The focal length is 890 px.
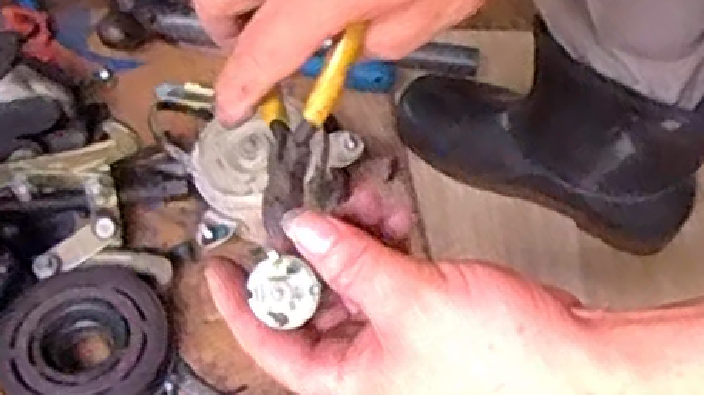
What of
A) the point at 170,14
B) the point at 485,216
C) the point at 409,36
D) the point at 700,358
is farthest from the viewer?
the point at 170,14

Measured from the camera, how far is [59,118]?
0.692m

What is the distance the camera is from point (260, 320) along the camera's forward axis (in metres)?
0.329

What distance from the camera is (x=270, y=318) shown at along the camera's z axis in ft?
1.067

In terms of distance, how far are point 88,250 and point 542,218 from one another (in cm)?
34.2

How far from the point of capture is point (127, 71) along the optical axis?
0.812 metres

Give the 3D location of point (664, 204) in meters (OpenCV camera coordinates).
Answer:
(0.225, 0.005, 0.635)

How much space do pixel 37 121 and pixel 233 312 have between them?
0.418 metres

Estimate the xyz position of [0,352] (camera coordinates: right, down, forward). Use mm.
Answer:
(-227, 100, 579)

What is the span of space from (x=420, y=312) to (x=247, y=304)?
0.071 meters

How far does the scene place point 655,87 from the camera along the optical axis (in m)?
0.549

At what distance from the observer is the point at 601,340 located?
0.964 ft

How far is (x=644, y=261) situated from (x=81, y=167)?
1.423 ft

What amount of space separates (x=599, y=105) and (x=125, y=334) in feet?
1.168

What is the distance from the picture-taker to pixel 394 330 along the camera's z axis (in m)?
0.302

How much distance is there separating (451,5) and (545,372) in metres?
0.127

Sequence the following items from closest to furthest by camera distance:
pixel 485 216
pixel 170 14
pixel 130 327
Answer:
1. pixel 130 327
2. pixel 485 216
3. pixel 170 14

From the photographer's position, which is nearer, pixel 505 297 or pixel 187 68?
pixel 505 297

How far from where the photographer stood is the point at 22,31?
833 millimetres

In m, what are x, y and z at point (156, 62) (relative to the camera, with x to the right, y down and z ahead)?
(-0.177, -0.122, 0.820)

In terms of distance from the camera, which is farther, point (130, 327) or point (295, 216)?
point (130, 327)

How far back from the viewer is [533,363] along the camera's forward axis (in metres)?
0.289

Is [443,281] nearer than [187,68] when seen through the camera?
Yes
